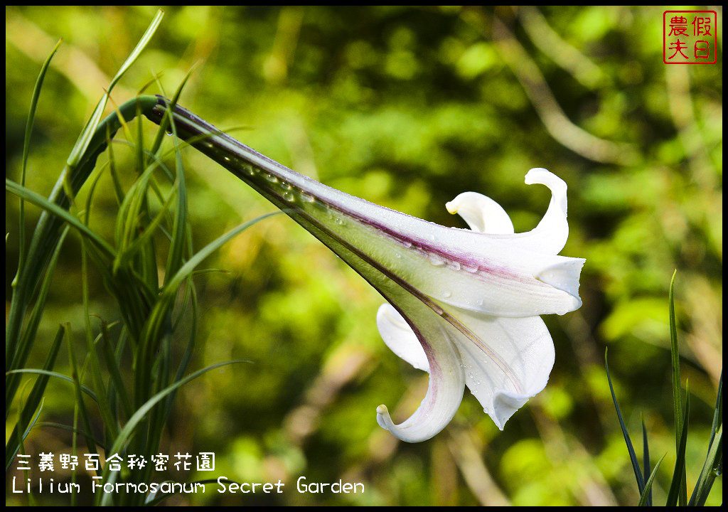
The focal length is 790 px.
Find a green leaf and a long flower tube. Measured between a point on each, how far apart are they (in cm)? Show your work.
Green leaf: at (25, 158), depth ≈ 24.6 cm
Long flower tube: at (434, 279), depth ≈ 25.9 cm
Offset across the image ≈ 13.3 cm
Depth offset = 25.9 - 24.6 = 1.3 cm
Total distance = √(offset across the image² + depth offset²) = √(13.3² + 1.3²) = 13.4 cm
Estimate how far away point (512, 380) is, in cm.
26.6
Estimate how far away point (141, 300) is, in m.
0.242
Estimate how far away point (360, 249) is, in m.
0.250
